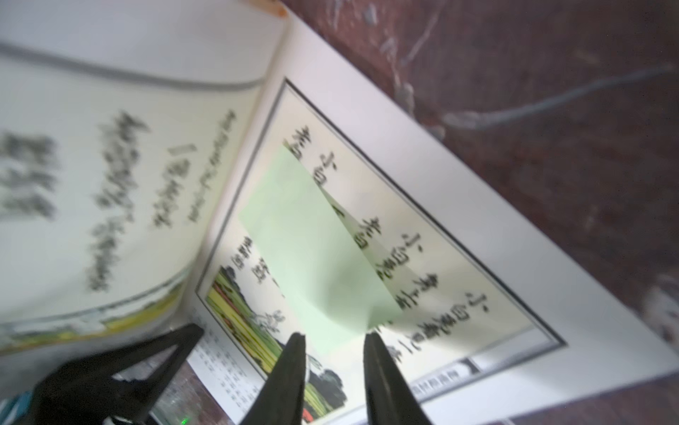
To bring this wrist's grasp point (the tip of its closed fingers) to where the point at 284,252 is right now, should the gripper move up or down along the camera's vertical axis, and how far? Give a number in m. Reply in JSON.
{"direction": "up", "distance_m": 0.030}

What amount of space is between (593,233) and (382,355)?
6.9 cm

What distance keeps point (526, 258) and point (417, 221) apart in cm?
3.4

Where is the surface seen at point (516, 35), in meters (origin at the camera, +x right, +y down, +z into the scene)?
(0.048, -0.042, 0.062)

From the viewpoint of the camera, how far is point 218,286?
157 mm

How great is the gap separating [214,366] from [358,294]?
0.17 meters

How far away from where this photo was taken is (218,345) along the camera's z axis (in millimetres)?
182

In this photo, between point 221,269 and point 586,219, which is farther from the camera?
point 221,269

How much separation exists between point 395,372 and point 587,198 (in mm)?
70

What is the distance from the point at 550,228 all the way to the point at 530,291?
20 millimetres

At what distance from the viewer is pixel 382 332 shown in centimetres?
10.7

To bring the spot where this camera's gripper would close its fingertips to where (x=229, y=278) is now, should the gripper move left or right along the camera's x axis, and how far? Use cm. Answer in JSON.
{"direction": "left", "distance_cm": 6.5}

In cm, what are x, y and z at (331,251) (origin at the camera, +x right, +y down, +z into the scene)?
(-0.1, 1.8, 10.5)

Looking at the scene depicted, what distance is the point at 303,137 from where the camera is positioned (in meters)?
0.10

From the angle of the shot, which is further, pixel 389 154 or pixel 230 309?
pixel 230 309

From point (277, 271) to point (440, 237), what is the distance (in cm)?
8.2

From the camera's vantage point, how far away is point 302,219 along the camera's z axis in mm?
107

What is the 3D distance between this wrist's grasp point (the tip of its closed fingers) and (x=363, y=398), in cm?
5.4

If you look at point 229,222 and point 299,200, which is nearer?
point 299,200

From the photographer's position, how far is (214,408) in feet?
0.79

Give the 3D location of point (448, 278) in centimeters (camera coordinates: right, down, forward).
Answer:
(4.2, 2.4, 8.7)

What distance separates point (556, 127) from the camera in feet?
0.21

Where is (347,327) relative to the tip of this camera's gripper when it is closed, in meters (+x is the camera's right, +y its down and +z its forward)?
(0.006, 0.003, 0.020)

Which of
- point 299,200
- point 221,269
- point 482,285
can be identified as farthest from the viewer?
point 221,269

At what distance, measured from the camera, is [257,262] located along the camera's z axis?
0.428 ft

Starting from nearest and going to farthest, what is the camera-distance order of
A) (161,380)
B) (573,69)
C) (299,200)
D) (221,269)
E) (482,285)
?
(573,69)
(482,285)
(299,200)
(221,269)
(161,380)

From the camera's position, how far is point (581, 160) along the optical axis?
0.206 feet
